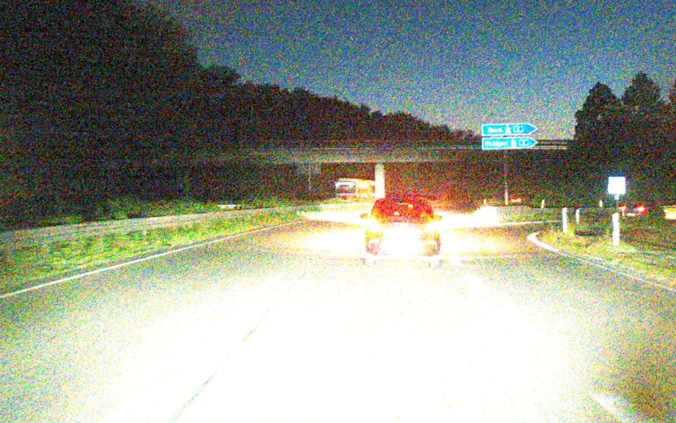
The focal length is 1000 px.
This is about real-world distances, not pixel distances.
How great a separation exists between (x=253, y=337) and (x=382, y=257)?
387 inches

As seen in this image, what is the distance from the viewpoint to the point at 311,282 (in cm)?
1760

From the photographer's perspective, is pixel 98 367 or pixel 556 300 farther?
pixel 556 300

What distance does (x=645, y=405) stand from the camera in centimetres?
746

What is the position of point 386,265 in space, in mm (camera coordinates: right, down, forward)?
(1096, 1138, 22236)

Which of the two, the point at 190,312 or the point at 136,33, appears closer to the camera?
the point at 190,312

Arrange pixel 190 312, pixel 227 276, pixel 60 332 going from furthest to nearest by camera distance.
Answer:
1. pixel 227 276
2. pixel 190 312
3. pixel 60 332

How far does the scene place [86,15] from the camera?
70648 millimetres

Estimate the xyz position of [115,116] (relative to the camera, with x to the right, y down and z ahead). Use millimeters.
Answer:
(-15404, -6293, 70263)

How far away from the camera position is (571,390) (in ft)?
26.4

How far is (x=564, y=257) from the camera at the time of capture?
26370 mm

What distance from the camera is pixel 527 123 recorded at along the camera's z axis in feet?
220

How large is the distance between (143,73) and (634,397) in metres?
72.9

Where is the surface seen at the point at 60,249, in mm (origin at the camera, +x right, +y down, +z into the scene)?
(-5954, 787, 21864)

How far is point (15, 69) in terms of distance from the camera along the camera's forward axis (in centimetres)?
6105

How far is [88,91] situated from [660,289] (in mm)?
57746

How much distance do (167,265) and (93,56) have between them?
50.1m

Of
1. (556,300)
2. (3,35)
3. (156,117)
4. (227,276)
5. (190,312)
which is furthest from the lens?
(156,117)

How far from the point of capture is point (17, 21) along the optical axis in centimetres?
6075

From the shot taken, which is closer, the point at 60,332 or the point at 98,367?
the point at 98,367

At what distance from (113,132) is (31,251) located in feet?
163

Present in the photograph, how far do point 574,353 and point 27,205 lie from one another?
2290 inches

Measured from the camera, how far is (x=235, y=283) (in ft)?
56.5
